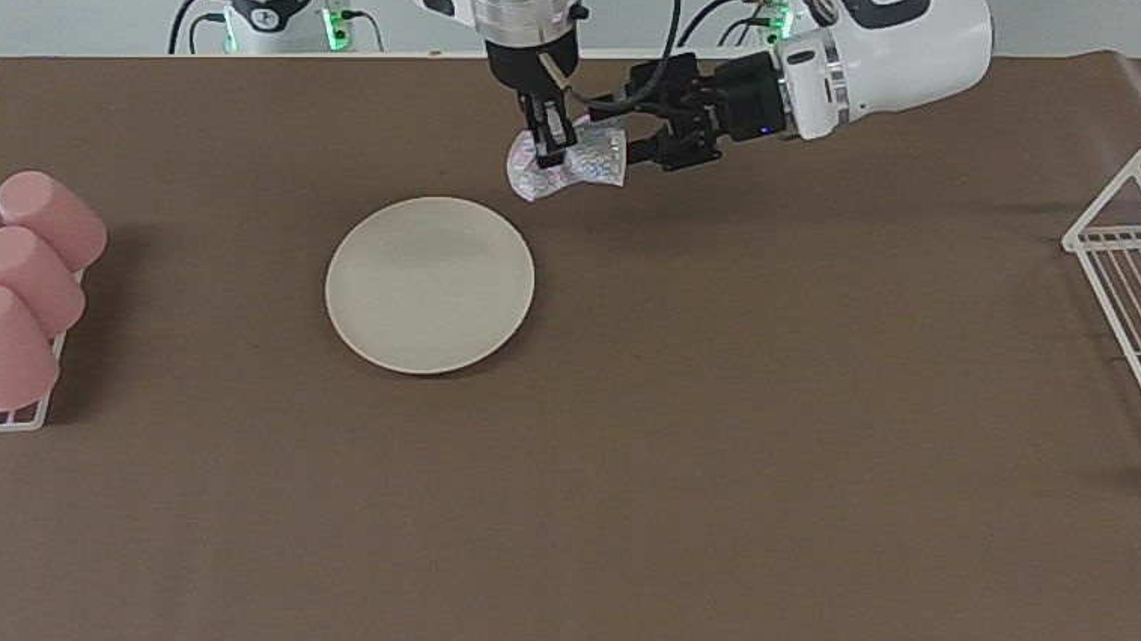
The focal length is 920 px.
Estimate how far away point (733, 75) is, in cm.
80.6
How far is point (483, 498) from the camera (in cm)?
89.7
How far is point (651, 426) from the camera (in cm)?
94.3
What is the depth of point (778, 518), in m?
0.888
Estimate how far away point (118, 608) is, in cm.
82.8
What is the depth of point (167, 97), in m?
1.193
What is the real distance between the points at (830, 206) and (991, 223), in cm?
18.9
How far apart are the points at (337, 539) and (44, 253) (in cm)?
39.2
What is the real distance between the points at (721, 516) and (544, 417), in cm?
20.0
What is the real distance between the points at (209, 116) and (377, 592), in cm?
64.6
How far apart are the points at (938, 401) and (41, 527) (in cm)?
89.2
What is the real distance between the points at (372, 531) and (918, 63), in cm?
64.6
